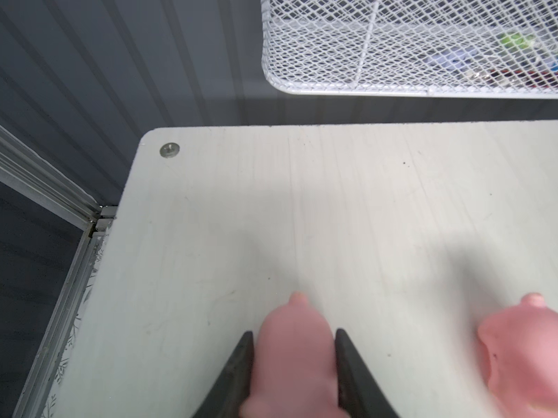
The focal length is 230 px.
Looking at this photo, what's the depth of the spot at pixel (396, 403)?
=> 9.0 cm from the camera.
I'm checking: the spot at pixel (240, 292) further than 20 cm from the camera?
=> no
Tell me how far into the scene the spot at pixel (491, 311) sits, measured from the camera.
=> Maybe 10.4 cm.
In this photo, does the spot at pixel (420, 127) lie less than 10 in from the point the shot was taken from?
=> yes
